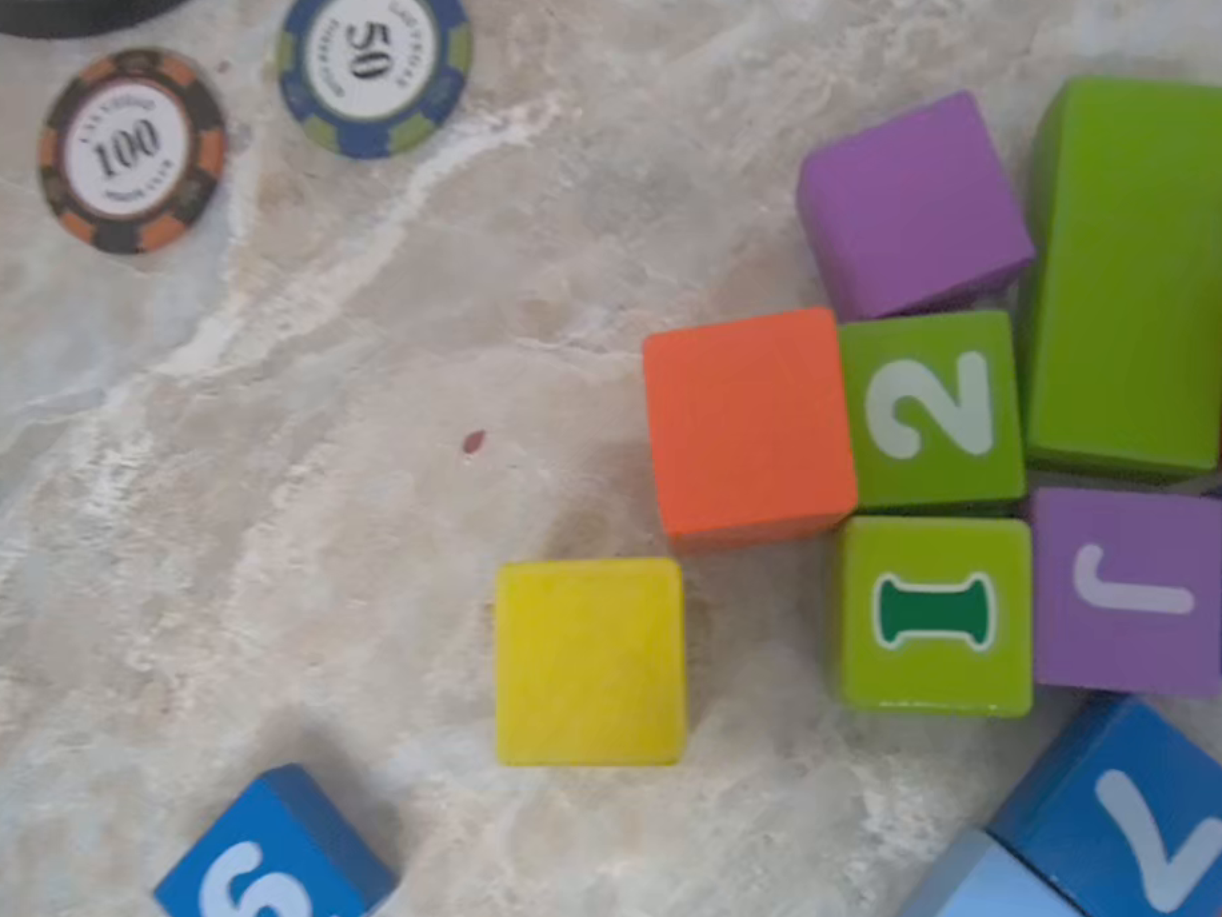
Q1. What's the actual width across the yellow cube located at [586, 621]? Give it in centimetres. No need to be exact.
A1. The yellow cube located at [586, 621] is approximately 3 centimetres in width.

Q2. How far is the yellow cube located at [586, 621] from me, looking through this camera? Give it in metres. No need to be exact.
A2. The depth of the yellow cube located at [586, 621] is 0.14 metres.

